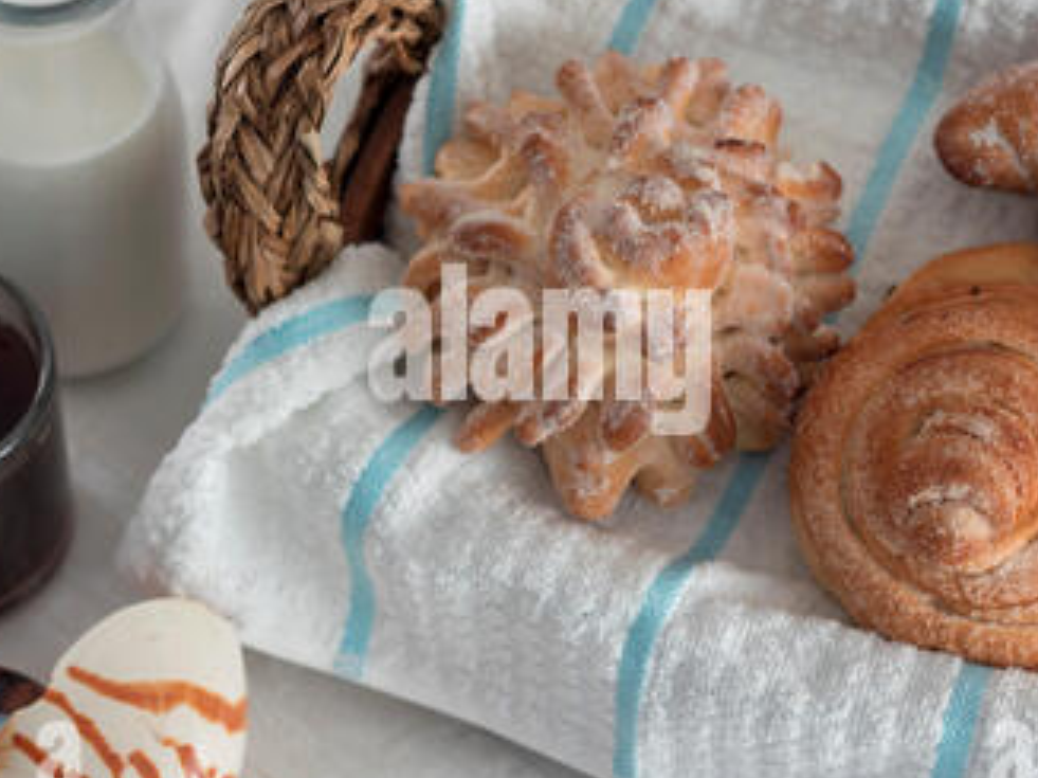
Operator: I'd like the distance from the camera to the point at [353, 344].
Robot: Relative to the camera, the point at [353, 344] sits at a depth of 32.4 inches.
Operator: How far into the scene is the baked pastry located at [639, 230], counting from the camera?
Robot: The baked pastry located at [639, 230] lies at roughly 31.2 inches from the camera.
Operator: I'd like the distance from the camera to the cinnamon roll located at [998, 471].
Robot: The camera depth at the cinnamon roll located at [998, 471] is 30.1 inches.
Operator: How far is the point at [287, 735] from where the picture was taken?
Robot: The camera depth at the point at [287, 735] is 33.2 inches.
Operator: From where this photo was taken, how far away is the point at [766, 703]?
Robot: The distance between the lens and the point at [766, 703] is 30.6 inches.
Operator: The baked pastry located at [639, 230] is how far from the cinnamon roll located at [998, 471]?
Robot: The direct distance between the cinnamon roll located at [998, 471] and the baked pastry located at [639, 230] works out to 4.2 inches.
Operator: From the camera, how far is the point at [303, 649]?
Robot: The camera depth at the point at [303, 649] is 32.8 inches.
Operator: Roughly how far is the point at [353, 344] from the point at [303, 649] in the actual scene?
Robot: The real-world distance between the point at [353, 344] and the point at [303, 649] is approximately 3.2 inches.
